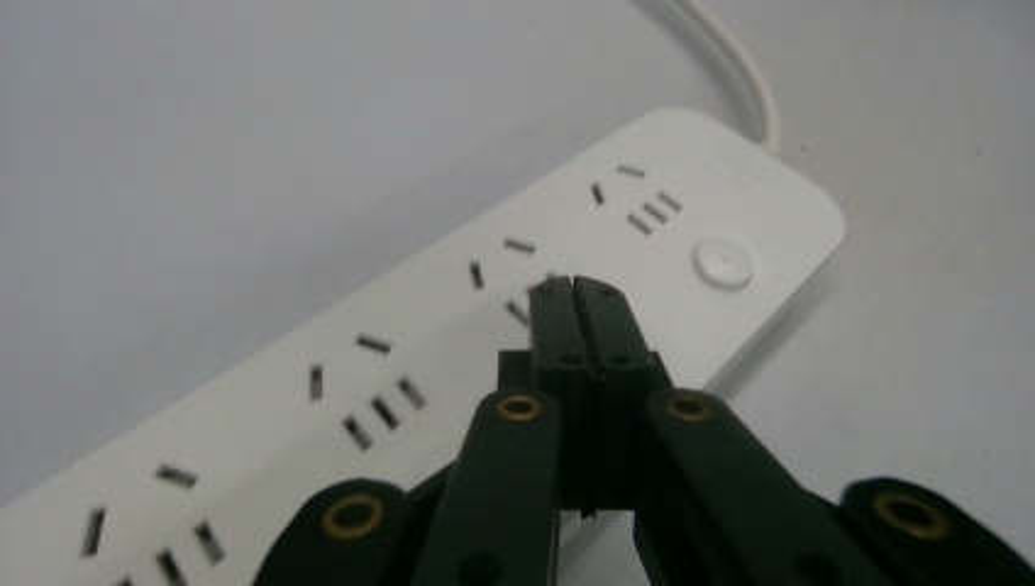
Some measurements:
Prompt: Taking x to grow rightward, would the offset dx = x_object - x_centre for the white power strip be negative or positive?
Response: positive

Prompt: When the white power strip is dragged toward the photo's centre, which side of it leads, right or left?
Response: left

